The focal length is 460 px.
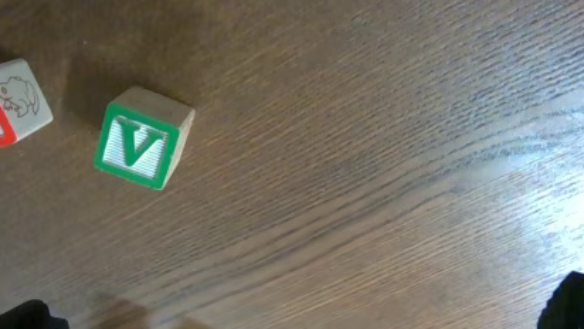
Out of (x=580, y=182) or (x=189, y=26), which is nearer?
(x=189, y=26)

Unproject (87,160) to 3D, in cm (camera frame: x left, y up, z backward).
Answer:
(9.8, 0.2, -21.6)

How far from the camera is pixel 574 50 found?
0.641 ft

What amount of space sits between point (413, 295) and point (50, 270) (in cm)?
19.4

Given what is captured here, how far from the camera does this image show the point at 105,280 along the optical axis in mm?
243

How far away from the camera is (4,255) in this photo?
23.8 centimetres

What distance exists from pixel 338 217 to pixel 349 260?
0.084 feet

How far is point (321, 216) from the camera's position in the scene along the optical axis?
227 mm

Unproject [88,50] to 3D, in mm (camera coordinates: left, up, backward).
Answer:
(88, 50, -196)

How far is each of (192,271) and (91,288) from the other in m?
0.057

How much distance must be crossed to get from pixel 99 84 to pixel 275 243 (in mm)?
113

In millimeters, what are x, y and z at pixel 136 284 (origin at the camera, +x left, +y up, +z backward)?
(83, -64, -244)

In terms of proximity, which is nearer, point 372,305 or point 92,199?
point 92,199

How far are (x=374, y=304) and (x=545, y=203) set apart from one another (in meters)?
0.099

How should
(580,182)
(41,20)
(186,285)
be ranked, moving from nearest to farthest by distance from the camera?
(41,20)
(580,182)
(186,285)

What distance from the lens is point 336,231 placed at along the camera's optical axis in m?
0.231

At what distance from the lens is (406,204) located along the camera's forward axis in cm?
22.5

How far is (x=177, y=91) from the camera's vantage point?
0.203m

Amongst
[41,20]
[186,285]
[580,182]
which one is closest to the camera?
[41,20]

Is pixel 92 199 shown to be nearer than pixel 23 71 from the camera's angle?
No

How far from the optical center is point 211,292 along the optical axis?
0.246 meters

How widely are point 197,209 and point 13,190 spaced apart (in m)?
0.092

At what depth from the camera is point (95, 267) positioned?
24.0 centimetres
